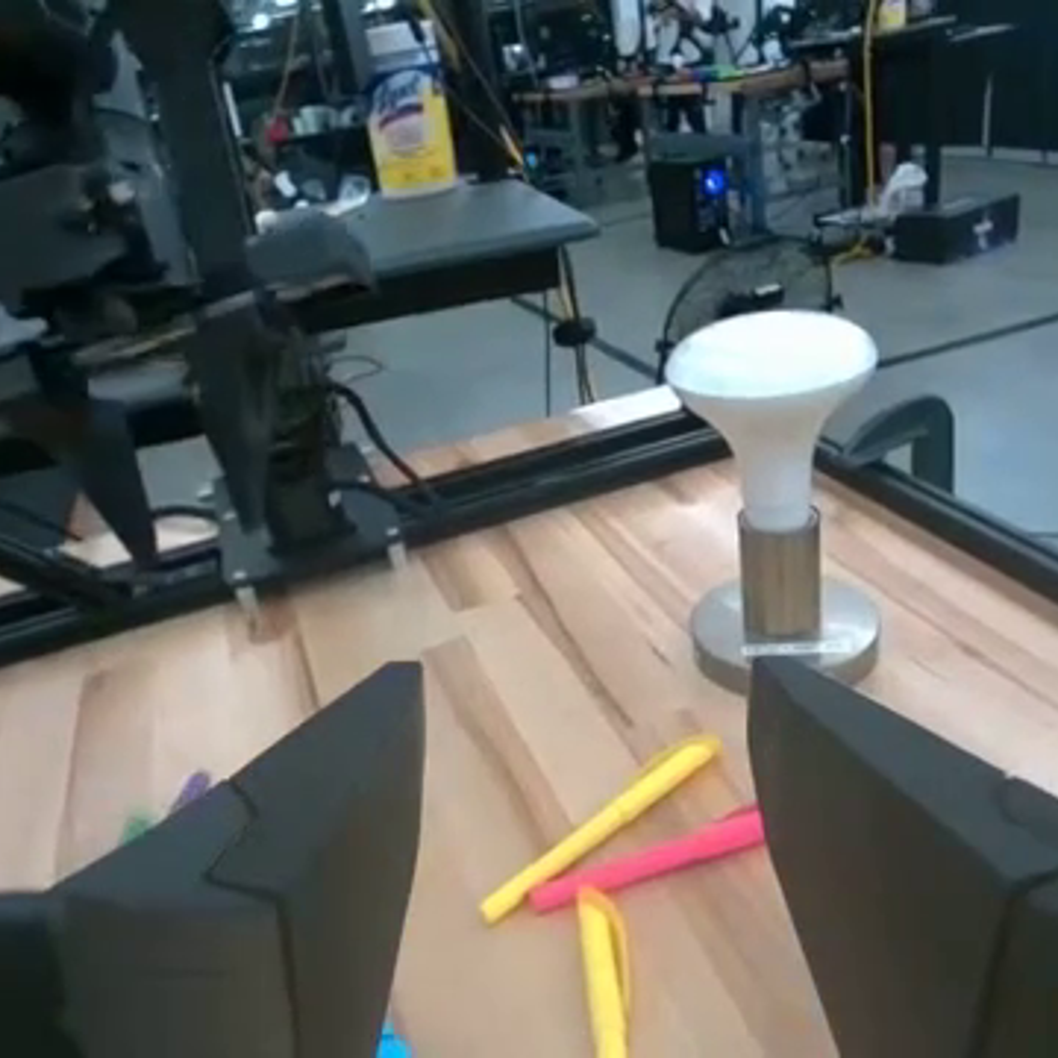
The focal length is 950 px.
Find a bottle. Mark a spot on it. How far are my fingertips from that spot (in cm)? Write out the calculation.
Where the fingertips would meet: pixel (595, 698), depth ~ 10.9 cm
Bottle: pixel (409, 127), depth ~ 125.7 cm
Forward = object depth - fingertip depth = 125.7 - 10.9 = 114.8 cm
Right of the fingertips ~ -13.3 cm
Down from the fingertips ~ -55.9 cm
Straight-line distance = sqrt(forward**2 + right**2 + down**2) = sqrt(114.8**2 + (-13.3)**2 + (-55.9)**2) = 128.4 cm
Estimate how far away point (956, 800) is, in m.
0.07
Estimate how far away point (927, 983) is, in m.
0.07
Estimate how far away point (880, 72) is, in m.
4.25
